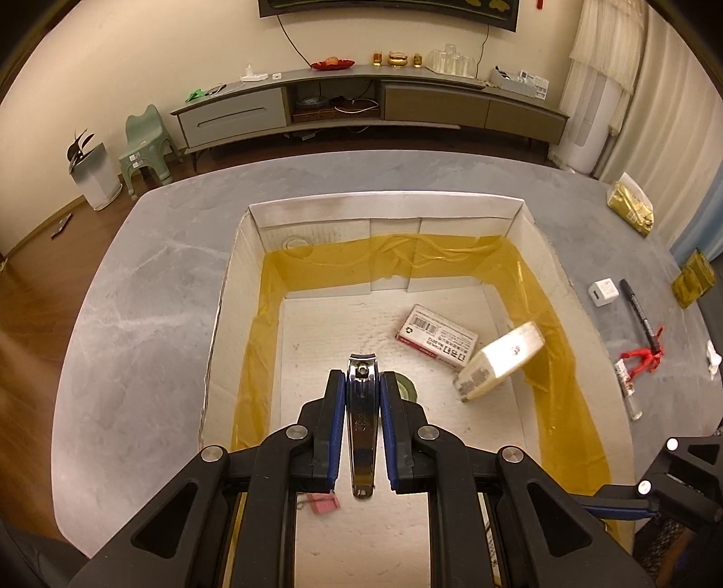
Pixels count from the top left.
The distance from the camera to the spot at x=350, y=167 is 43.0 cm.
The z-distance from the camera to the spot at x=281, y=248 is 22.2 cm.
Between the spot at x=237, y=398 and the spot at x=144, y=407, the one more in the foreground is the spot at x=237, y=398.
